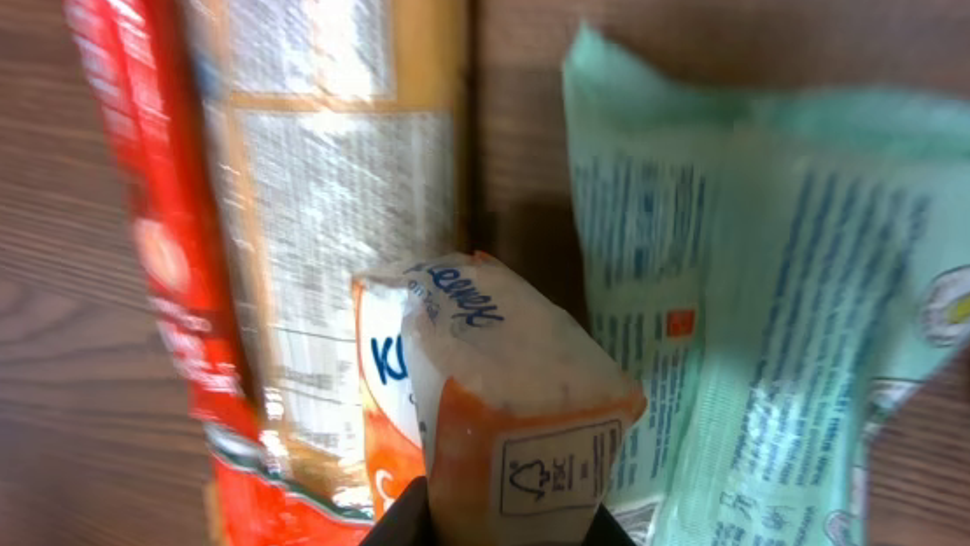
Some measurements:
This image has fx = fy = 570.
> Please give the horizontal and the vertical move that line up the jaws with the orange-and-white packet seen at (506, 496). I need it in cm.
right: 0.1 cm, up: 2.8 cm
